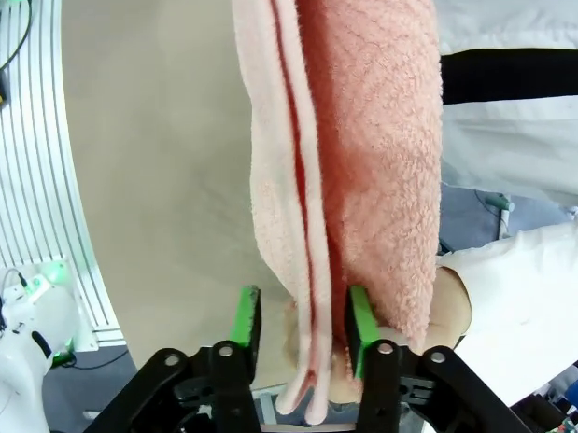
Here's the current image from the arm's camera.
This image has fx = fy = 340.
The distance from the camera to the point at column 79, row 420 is 1559 mm.
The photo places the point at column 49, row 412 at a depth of 1509 mm.
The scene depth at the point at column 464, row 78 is 428 mm.
